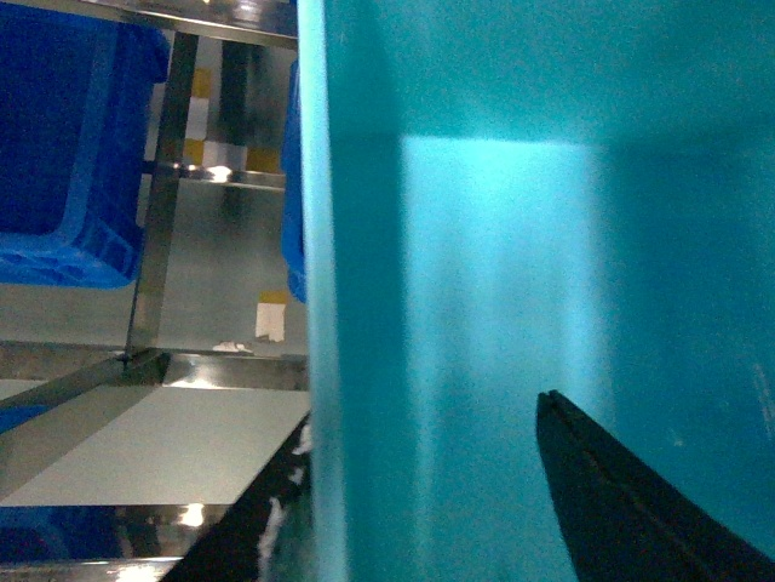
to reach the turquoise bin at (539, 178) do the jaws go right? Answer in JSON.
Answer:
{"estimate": true}
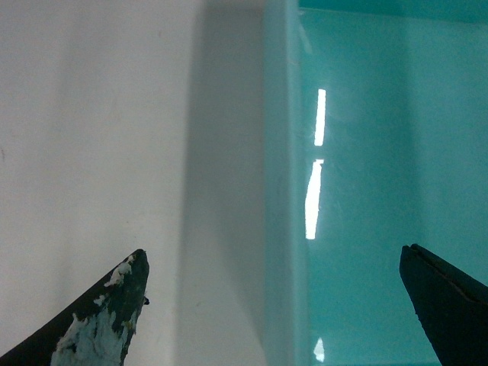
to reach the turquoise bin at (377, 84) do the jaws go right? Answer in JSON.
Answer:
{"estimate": true}
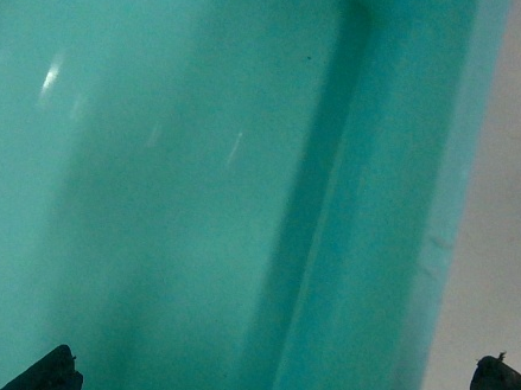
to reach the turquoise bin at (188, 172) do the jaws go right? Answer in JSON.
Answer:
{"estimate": false}
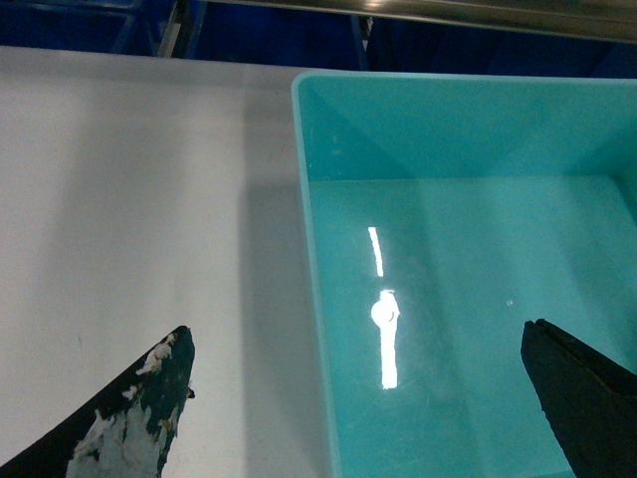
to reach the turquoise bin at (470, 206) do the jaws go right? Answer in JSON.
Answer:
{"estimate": true}
